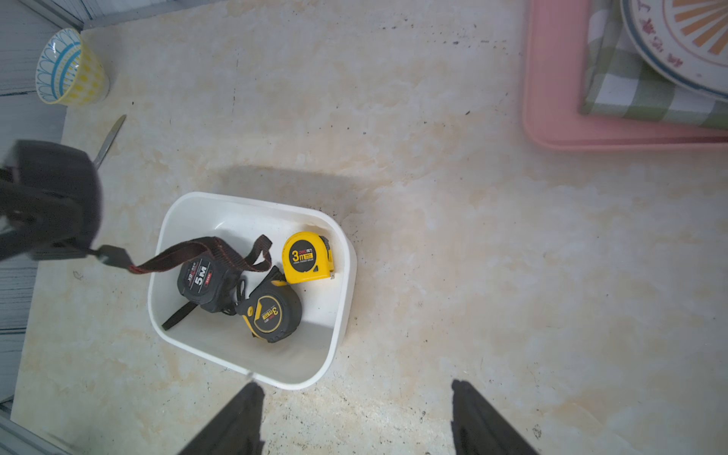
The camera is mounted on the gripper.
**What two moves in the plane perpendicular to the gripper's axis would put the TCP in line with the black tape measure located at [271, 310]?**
Aligning the claw with the black tape measure located at [271, 310] in the gripper's own frame takes 10.0 centimeters to the left and 10.4 centimeters down.

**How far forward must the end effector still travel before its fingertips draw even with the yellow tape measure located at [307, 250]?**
The yellow tape measure located at [307, 250] is 18.6 centimeters ahead.

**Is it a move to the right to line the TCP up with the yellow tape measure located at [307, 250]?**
Nope.

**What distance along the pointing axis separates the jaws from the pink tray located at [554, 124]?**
The pink tray located at [554, 124]: 20.9 centimeters.

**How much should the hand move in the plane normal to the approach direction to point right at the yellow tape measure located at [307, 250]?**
The in-plane displacement from the gripper axis to the yellow tape measure located at [307, 250] amounts to 5.9 centimeters to the left and 4.7 centimeters down.

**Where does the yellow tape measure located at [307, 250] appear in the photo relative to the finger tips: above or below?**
The yellow tape measure located at [307, 250] appears above the finger tips in the photo.

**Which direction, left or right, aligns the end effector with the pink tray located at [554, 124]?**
right

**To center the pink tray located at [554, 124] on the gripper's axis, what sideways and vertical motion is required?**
The sideways and vertical offset from the gripper's axis to the pink tray located at [554, 124] is 18.8 centimeters to the right and 7.2 centimeters up.

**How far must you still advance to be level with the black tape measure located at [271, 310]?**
The black tape measure located at [271, 310] is 16.0 centimeters ahead.

